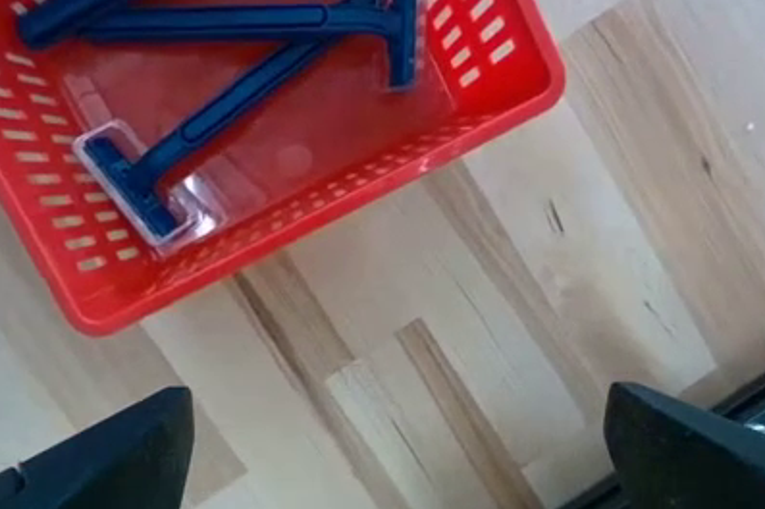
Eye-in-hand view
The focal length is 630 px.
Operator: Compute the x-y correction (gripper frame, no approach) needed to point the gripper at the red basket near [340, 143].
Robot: 1.6 centimetres left, 3.4 centimetres up.
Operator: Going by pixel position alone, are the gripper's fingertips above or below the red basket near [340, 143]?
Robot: Below.
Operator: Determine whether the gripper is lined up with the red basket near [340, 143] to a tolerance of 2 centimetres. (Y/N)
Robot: N.
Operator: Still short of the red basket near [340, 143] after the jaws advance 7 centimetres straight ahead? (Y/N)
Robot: Y.
